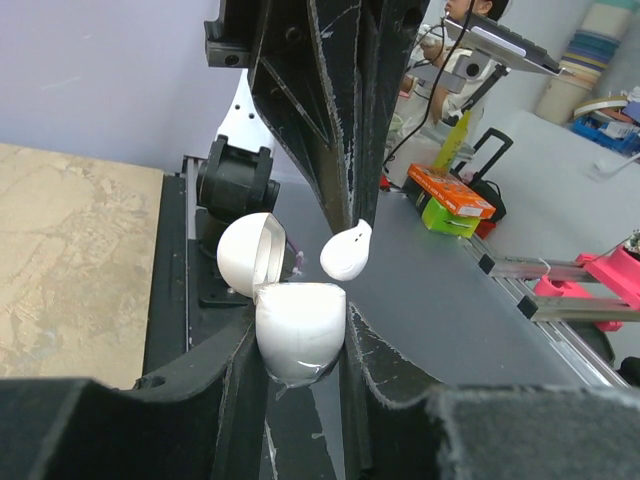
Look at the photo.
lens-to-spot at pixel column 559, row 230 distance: 2156 mm
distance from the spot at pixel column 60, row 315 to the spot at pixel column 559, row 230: 2375 mm
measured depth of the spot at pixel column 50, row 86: 588 mm
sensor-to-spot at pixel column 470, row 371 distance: 472 mm
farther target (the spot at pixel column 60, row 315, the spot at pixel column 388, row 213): the spot at pixel column 388, row 213
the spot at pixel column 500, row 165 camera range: 2584 mm
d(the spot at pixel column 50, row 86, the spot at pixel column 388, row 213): 610 mm
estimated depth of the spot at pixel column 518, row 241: 2407 mm
